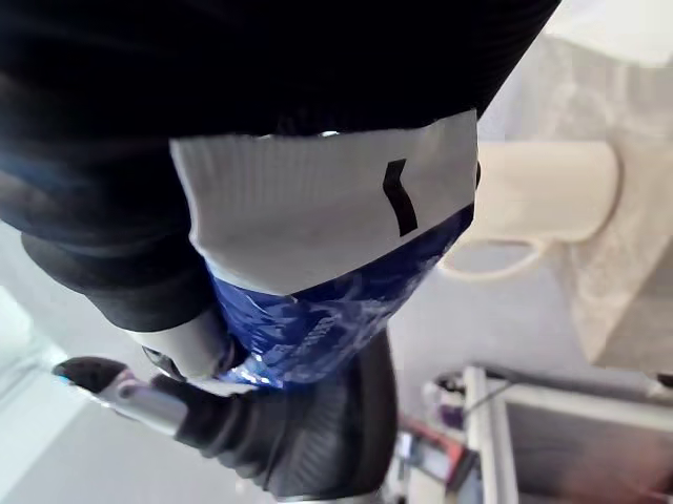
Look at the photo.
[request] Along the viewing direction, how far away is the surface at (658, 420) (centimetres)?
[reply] Around 70.0 cm
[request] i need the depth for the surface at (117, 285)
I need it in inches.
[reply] Around 2.2 in
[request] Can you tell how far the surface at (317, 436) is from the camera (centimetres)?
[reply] Around 12.6 cm
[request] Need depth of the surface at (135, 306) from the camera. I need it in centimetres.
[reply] Around 6.1 cm
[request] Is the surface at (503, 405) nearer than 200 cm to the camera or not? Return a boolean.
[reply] True
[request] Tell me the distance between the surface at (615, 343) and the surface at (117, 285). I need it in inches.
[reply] Around 8.8 in
